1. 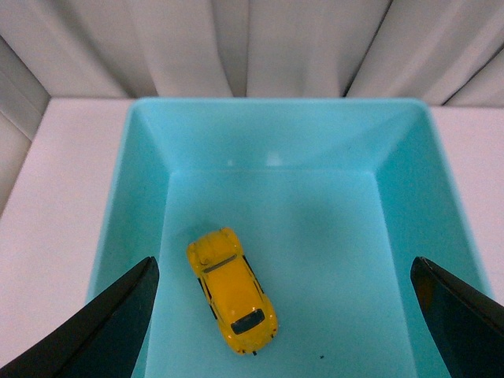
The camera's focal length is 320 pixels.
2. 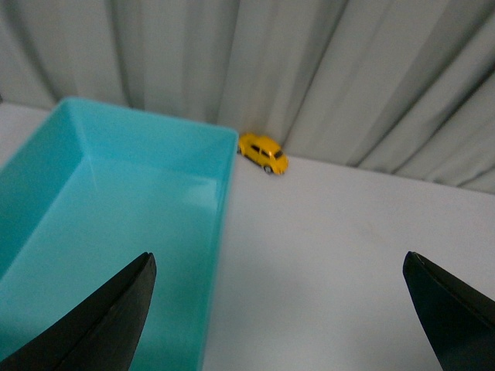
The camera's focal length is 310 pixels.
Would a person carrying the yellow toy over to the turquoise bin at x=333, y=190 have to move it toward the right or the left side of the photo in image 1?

right

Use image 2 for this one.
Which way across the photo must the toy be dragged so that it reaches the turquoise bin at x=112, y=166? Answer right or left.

left

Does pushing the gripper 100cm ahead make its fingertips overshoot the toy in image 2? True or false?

True

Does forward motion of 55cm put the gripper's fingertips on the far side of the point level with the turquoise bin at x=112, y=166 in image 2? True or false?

True

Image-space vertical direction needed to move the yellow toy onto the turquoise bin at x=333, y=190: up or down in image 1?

up

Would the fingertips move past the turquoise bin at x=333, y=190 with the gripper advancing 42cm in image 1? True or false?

True

